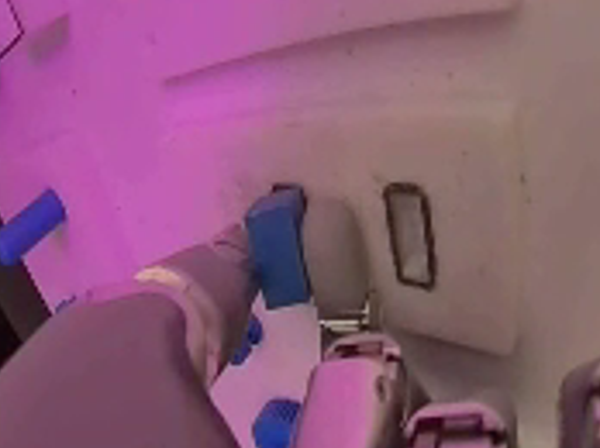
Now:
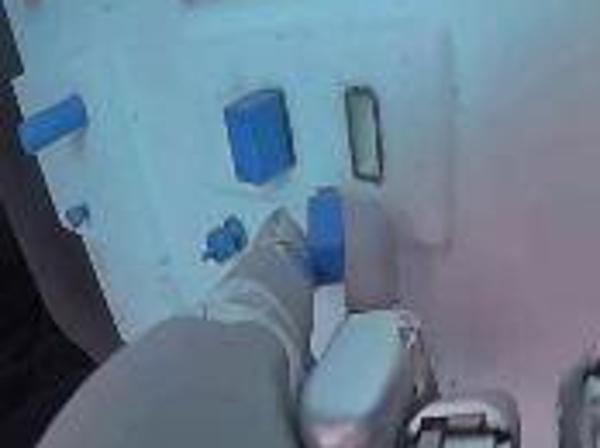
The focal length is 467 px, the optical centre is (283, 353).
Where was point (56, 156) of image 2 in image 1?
[43, 255]
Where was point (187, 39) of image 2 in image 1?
[174, 126]
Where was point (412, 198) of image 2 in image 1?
[472, 305]
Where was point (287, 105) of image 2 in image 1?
[309, 203]
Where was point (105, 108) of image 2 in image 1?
[85, 204]
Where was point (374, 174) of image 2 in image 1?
[423, 278]
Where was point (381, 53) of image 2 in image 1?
[428, 144]
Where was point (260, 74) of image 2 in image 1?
[271, 167]
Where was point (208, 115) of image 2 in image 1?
[210, 213]
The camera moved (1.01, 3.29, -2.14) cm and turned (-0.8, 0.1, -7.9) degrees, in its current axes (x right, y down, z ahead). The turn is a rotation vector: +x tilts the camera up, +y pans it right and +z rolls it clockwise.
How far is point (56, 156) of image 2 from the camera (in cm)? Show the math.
Match in image 1: (43, 255)
Lens distortion: too large to triangulate
Depth by eye ≈ 28.8 cm
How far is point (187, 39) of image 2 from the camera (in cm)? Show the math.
Match in image 1: (174, 126)
Lens distortion: too large to triangulate
Depth by eye ≈ 17.2 cm
